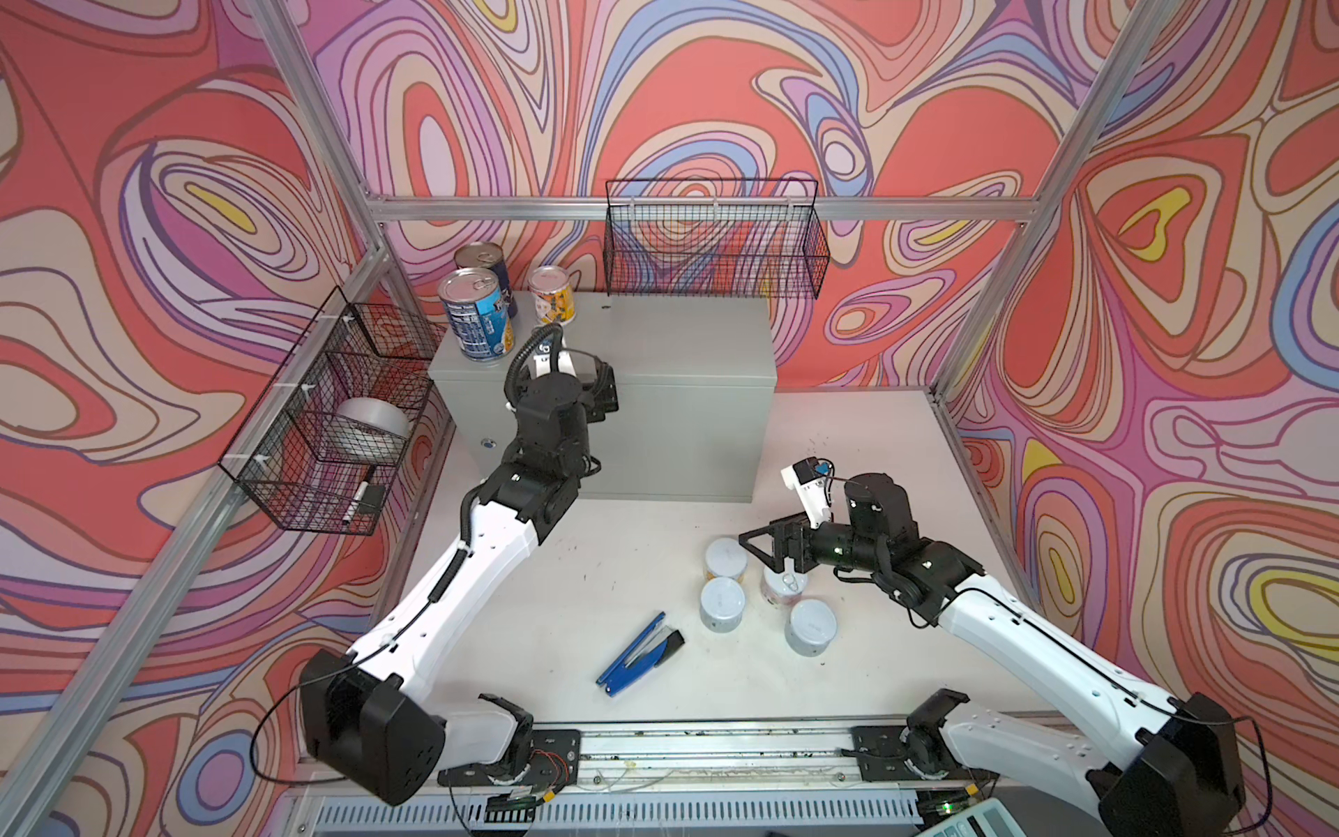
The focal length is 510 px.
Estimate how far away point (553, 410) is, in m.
0.516
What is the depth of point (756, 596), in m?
0.910
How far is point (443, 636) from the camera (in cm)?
43.7
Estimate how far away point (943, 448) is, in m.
1.146
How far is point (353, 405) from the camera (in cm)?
75.8
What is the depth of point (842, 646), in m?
0.861
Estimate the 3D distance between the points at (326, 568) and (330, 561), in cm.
1.4
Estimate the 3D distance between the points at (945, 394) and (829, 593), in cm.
67.7
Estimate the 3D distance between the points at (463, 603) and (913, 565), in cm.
47.0
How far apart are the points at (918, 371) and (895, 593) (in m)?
0.853
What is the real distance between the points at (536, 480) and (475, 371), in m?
0.333
